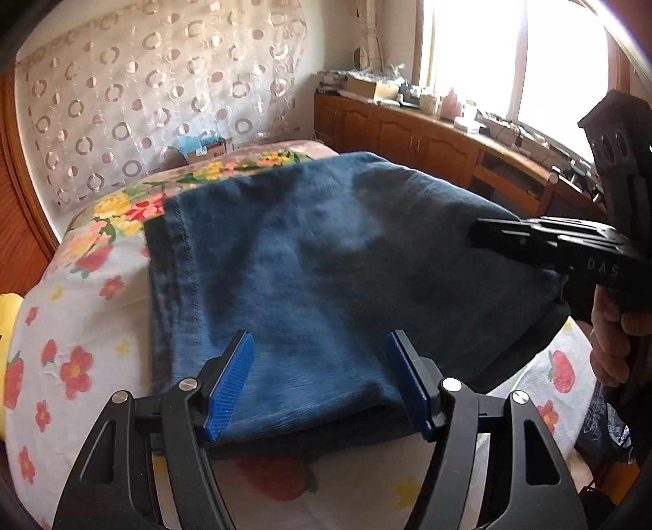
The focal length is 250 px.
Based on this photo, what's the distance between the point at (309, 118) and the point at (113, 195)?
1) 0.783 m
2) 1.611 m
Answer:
2
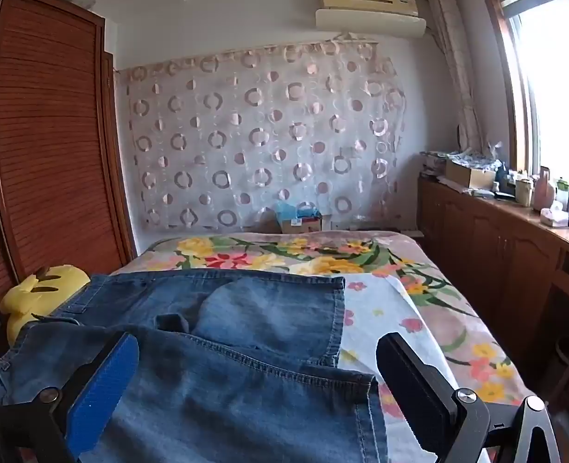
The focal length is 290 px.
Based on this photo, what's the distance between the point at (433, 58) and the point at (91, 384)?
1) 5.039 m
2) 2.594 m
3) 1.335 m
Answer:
2
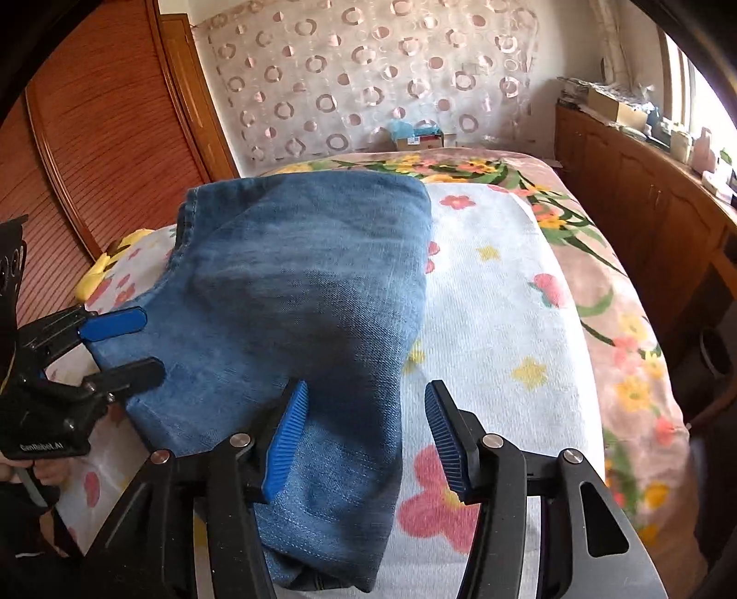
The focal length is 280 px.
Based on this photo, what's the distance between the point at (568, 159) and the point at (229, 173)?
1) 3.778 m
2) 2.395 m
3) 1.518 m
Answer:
2
